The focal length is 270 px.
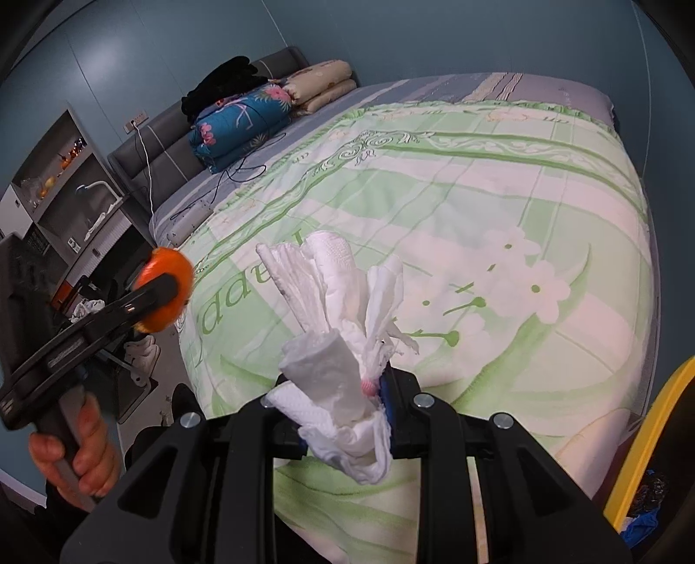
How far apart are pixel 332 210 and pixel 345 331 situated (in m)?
0.392

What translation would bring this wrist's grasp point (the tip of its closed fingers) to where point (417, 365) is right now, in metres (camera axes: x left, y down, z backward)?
(-0.059, 0.036, -0.086)

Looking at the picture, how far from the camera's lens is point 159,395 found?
1.009 metres

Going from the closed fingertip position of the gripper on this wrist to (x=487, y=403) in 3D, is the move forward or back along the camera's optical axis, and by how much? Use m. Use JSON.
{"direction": "forward", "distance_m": 0.038}

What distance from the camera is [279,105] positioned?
1.315 metres

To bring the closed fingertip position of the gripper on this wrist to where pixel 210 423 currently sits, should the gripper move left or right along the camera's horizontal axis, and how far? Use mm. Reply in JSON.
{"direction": "left", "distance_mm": 46}

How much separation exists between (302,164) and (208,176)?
3.600ft

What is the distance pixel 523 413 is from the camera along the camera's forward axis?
14.9 cm

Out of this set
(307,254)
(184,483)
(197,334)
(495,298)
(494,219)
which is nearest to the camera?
(184,483)

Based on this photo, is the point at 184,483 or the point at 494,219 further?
the point at 494,219

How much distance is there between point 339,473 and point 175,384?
122.2 cm

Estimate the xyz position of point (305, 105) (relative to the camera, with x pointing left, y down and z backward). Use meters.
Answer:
(0.279, -1.172, -1.482)

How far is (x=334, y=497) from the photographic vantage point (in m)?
0.166

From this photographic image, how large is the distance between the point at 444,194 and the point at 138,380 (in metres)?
1.606

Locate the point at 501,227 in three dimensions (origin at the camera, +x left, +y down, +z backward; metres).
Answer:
(-0.182, -0.064, -0.273)

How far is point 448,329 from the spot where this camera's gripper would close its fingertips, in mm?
132

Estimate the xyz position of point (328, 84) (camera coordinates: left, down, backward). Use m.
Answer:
(0.133, -1.383, -1.499)

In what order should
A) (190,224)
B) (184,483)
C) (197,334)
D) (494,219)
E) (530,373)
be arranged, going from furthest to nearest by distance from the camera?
(190,224) → (197,334) → (494,219) → (530,373) → (184,483)

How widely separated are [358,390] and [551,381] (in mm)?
175

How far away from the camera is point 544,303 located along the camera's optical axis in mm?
188

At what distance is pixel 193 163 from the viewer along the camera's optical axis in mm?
1575

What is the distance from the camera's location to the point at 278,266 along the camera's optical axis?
11.2cm

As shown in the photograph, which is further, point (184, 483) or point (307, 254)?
point (307, 254)

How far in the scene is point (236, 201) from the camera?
724 mm

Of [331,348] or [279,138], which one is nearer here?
[331,348]

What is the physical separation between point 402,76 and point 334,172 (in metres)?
1.531

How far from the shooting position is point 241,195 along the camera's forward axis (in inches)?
29.30
